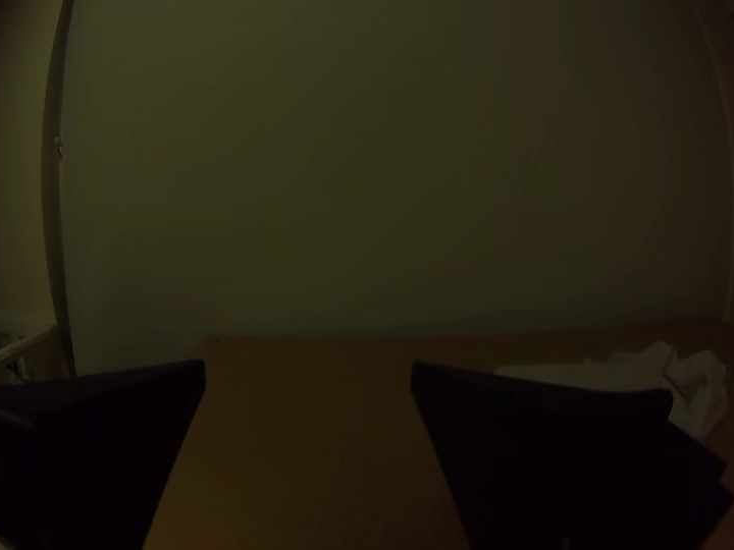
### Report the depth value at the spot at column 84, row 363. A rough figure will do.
That's 22 inches.

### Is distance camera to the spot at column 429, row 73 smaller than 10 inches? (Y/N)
N

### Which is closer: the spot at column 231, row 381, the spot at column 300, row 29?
Going with the spot at column 231, row 381.

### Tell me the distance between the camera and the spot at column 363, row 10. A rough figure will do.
About 19 inches.

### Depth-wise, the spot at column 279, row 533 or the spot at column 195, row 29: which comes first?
Pretty sure it's the spot at column 279, row 533.

